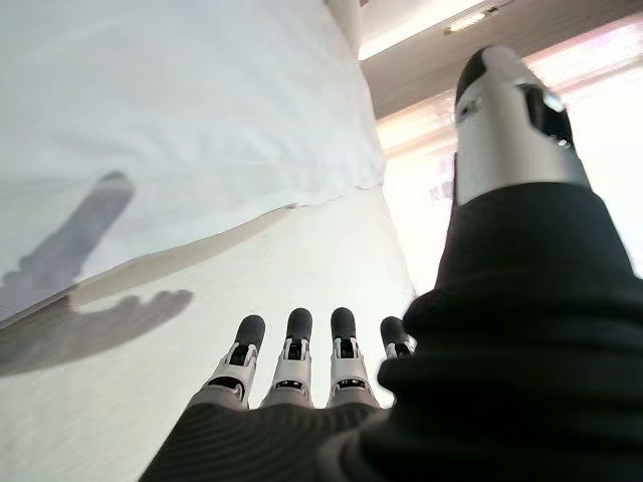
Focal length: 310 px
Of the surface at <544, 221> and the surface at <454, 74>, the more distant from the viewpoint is the surface at <454, 74>.
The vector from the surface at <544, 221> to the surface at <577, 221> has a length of 0.4 centimetres.
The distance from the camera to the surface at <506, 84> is 6.5 centimetres.
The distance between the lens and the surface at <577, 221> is 4.9 centimetres.
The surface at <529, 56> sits 176.1 centimetres from the camera.
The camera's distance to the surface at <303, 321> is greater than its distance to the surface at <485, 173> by 9.8 centimetres.
